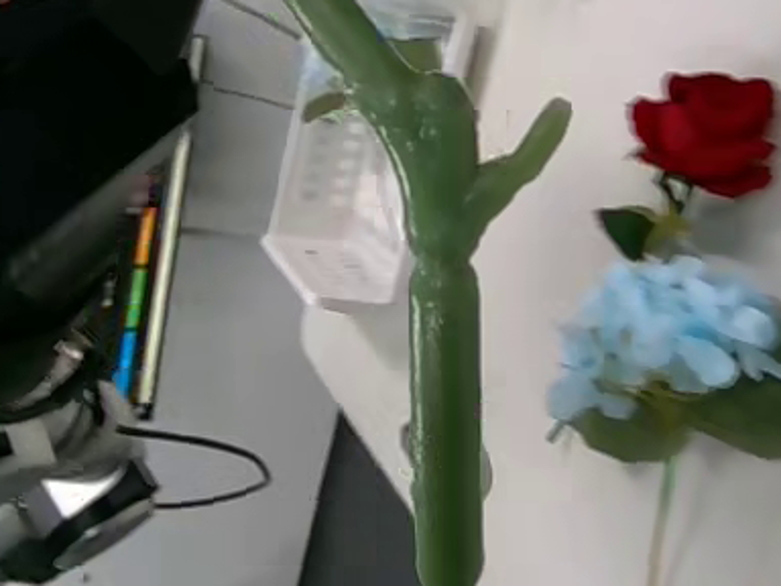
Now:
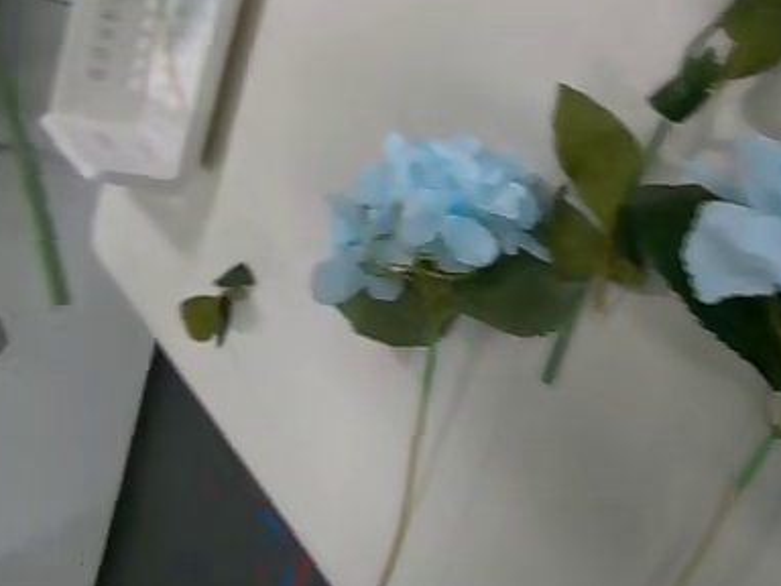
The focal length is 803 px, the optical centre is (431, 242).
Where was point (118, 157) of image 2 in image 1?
[336, 280]
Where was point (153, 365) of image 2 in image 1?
[336, 432]
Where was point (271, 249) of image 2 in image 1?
[487, 381]
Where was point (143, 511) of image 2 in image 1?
[327, 575]
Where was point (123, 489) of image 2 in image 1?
[308, 551]
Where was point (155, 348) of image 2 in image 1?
[338, 416]
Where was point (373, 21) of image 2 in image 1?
[589, 170]
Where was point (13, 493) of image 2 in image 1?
[210, 552]
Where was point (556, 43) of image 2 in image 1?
out of view
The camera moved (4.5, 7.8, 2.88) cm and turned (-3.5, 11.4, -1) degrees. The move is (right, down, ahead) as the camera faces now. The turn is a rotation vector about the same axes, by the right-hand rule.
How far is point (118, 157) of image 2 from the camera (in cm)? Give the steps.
Match in image 1: (336, 280)
Lens distortion: small
Without the rotation = (336, 280) rotated by (3.5, -11.4, 1) degrees = (168, 228)
Shift in y = 228 - 157 = 71 px
Pixels from centre = 228 - 242 = -14 px
Depth = (focal length * move down - pixels from centre * move ahead) / shift = (803 * 7.8 - (-14) * 2.88) / 71 = (6263.4 - (-40.32)) / 71 = 6303.72 / 71 = 88.8 cm
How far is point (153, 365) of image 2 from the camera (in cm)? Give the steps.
Match in image 1: (336, 432)
Lens distortion: small
Without the rotation = (336, 432) rotated by (3.5, -11.4, 1) degrees = (167, 385)
Shift in y = 385 - 365 = 20 px
Pixels from centre = 385 - 242 = 143 px
Depth = (focal length * move down - pixels from centre * move ahead) / shift = (803 * 7.8 - 143 * 2.88) / 20 = (6263.4 - 411.84) / 20 = 5851.56 / 20 = 292.6 cm
